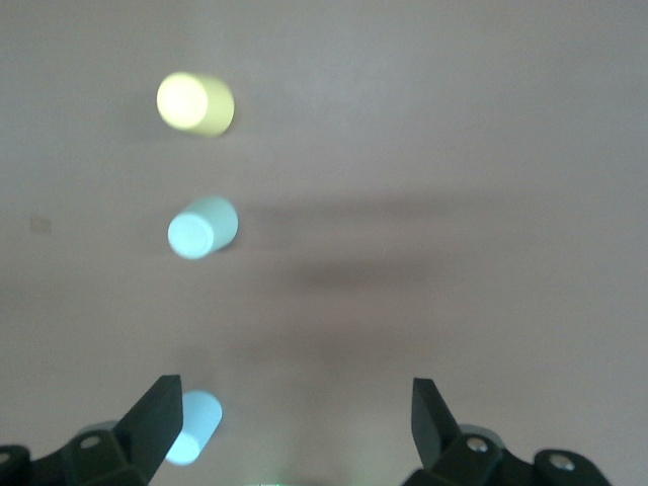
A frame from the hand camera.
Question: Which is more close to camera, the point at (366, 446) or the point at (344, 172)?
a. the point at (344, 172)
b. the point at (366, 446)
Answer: a

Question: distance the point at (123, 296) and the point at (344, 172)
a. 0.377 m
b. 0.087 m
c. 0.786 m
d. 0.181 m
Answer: a

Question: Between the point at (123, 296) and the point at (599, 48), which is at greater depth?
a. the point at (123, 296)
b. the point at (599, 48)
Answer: a

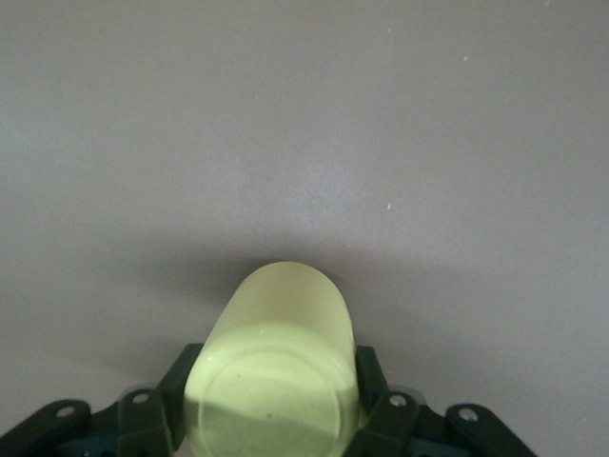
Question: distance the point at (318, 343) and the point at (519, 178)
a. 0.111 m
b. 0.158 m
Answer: b

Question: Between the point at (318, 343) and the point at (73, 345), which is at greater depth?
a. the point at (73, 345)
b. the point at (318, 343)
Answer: a

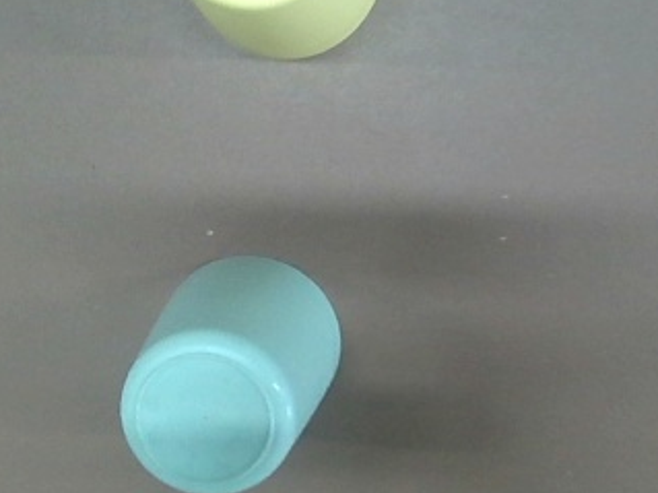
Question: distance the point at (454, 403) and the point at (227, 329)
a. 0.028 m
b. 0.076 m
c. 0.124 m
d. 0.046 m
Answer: c

